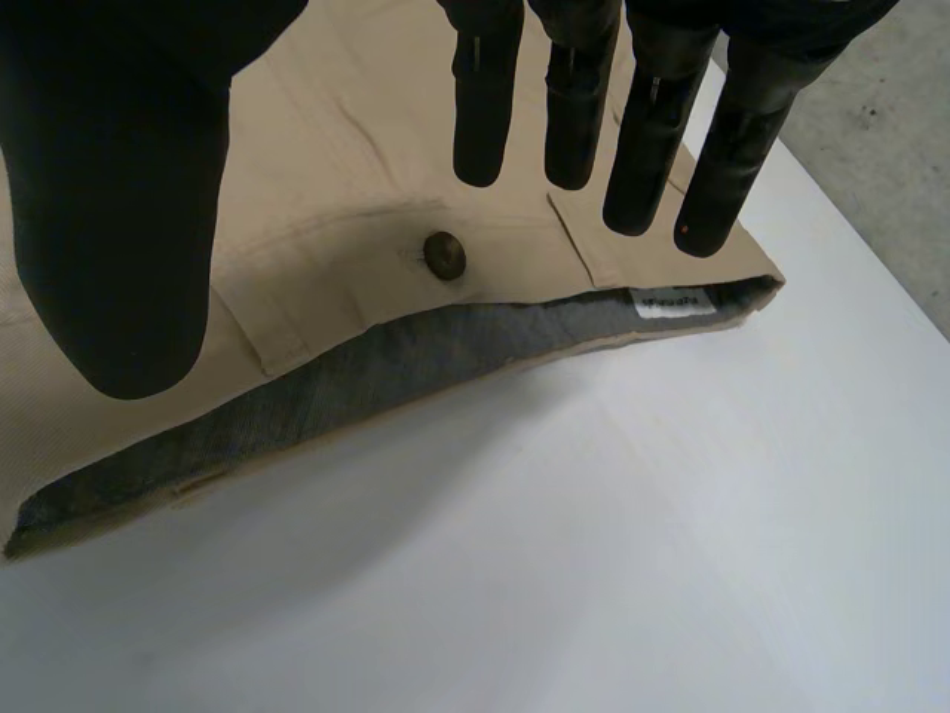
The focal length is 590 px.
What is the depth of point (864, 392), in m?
0.403
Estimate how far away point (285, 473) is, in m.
0.157
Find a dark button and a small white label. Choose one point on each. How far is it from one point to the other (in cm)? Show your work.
Dark button: at (443, 253), depth ≈ 20.9 cm
Small white label: at (671, 303), depth ≈ 30.8 cm
Offset in the image plane ≈ 11.6 cm
Depth offset = 30.8 - 20.9 = 9.9 cm
Distance = √(offset in the image plane² + depth offset²) = √(11.6² + 9.9²) = 15.3 cm
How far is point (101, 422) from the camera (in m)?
0.121
